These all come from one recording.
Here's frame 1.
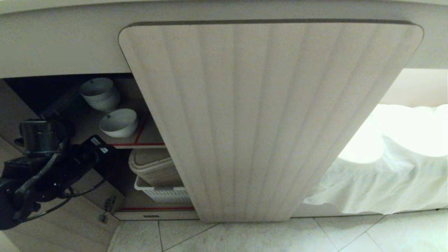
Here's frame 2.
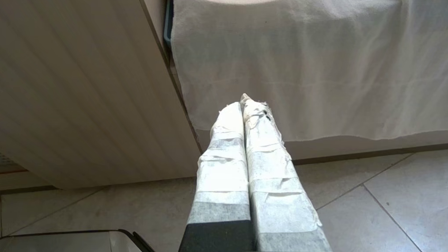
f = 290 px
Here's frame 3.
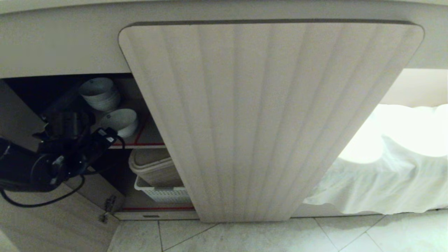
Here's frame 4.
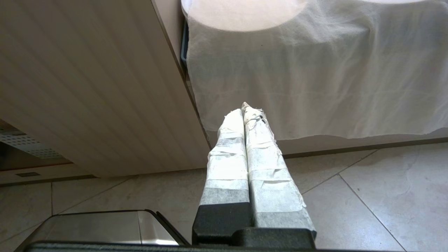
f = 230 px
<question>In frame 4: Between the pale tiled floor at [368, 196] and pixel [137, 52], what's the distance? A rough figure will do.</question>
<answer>approx 71 cm</answer>
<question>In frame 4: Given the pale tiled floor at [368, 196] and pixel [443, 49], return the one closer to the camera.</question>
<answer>Pixel [443, 49] is closest.</answer>
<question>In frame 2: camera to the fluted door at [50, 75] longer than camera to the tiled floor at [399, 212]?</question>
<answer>no</answer>
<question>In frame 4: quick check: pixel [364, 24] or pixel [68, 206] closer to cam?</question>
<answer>Pretty sure it's pixel [364, 24].</answer>
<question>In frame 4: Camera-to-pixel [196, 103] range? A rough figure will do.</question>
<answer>Looks like 48 cm.</answer>
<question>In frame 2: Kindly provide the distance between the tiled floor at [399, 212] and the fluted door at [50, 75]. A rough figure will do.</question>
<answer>I'd say 76 cm.</answer>
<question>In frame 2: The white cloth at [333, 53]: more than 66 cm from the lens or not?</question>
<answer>no</answer>
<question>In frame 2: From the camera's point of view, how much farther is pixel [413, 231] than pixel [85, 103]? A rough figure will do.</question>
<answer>Around 16 cm, I think.</answer>
